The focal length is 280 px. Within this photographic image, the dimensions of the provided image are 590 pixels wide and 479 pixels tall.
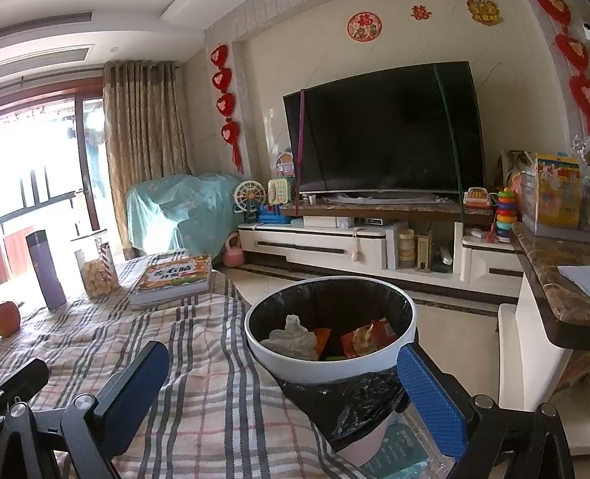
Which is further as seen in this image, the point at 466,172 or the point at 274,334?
the point at 466,172

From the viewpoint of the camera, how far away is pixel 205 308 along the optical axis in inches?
14.34

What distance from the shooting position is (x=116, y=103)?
6.609ft

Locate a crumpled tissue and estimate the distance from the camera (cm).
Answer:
[293,339], 29.7 cm

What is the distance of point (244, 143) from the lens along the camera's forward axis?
2174 mm

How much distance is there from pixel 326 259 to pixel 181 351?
4.597ft

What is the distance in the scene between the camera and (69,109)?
2.11 metres

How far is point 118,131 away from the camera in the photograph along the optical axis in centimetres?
207.6

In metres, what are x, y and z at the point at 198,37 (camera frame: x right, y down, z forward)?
(-0.933, -2.092, 2.103)

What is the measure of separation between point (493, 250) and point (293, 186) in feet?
4.45

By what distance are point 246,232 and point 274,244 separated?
26.9cm

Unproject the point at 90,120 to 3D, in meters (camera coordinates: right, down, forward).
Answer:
(-2.138, -1.342, 2.114)

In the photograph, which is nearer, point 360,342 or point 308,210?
point 360,342

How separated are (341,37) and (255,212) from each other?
1471 mm

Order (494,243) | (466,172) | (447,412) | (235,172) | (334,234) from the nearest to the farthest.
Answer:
(447,412) < (494,243) < (466,172) < (334,234) < (235,172)

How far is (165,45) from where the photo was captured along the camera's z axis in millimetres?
2036

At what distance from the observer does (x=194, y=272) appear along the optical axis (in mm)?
501

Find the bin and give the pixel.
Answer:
(331,362)

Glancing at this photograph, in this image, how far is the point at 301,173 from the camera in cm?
177.9
